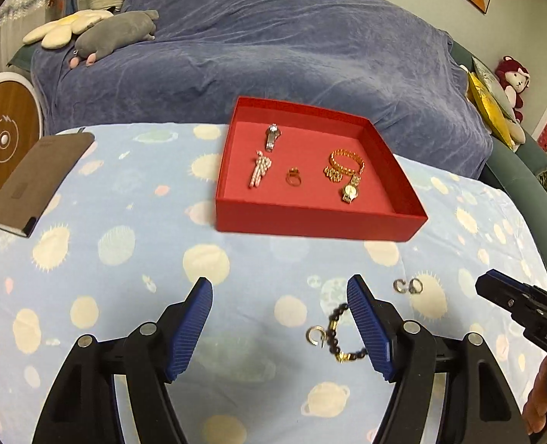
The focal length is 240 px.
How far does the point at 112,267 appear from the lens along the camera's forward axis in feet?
0.63

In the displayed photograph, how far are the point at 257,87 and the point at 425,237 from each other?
2.178ft

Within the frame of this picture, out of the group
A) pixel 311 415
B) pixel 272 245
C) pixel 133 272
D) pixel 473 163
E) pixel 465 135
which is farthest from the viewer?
pixel 473 163

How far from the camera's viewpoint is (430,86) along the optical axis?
89.4 cm

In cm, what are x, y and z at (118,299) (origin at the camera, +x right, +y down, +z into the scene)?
(-14.3, 7.1, 17.7)

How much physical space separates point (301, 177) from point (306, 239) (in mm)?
103

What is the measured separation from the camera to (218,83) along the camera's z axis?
66.7 cm

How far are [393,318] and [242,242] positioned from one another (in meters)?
0.18

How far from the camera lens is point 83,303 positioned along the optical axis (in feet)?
0.53

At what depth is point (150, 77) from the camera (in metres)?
0.62

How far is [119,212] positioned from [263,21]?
1070 mm

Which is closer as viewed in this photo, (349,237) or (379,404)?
(379,404)

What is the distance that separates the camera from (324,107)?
0.73 meters

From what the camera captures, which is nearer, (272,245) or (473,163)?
(272,245)

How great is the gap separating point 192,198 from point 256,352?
0.589 feet

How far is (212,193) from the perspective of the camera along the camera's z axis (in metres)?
0.27

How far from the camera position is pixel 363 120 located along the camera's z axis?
385 mm

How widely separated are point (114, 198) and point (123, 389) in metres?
0.21

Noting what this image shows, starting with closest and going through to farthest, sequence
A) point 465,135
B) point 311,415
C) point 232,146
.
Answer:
point 311,415 → point 232,146 → point 465,135

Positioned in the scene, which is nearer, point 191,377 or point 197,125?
point 191,377

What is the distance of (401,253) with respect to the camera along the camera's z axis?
0.27m

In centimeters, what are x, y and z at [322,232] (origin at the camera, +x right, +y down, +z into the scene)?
(5.3, 1.1, 25.0)

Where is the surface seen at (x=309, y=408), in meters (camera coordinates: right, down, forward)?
(0.028, 0.152, 0.148)
